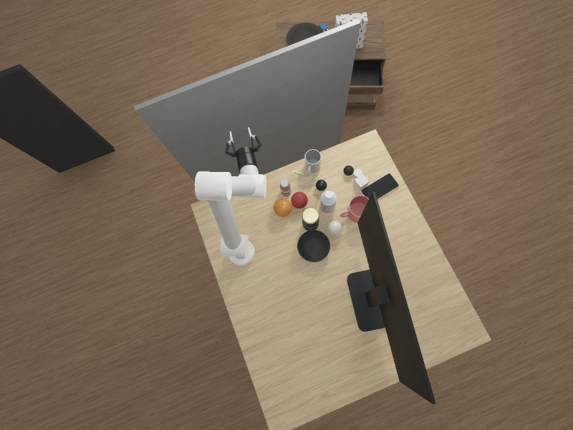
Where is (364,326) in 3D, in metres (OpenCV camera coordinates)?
(0.289, 0.414, 1.354)

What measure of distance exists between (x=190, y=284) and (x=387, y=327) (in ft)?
4.716

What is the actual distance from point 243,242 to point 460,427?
5.547 feet

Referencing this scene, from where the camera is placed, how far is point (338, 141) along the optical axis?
2229mm

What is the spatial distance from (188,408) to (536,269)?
222.1 cm

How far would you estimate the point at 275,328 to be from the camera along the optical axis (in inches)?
54.38

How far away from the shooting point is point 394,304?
42.25 inches

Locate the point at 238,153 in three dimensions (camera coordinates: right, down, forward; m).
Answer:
(-0.167, -0.214, 1.275)

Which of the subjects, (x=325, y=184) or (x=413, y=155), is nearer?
(x=325, y=184)

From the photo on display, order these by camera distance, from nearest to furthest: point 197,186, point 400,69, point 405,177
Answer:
1. point 197,186
2. point 405,177
3. point 400,69

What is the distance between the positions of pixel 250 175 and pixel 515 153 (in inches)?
80.50

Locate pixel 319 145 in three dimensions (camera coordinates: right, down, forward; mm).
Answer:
(194, -415, 2167)

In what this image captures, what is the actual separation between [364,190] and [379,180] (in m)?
0.075

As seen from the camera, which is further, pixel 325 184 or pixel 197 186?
pixel 325 184

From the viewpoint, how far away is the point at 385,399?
2054 millimetres

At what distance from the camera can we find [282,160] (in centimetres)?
215.8

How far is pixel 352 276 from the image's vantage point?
1.407 m

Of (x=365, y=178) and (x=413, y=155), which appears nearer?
(x=365, y=178)

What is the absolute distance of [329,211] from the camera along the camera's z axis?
1483mm

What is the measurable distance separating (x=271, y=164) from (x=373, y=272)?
1.081m

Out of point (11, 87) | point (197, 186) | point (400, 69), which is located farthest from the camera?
point (400, 69)

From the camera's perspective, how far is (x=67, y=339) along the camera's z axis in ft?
7.408

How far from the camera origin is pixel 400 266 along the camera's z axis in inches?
55.79
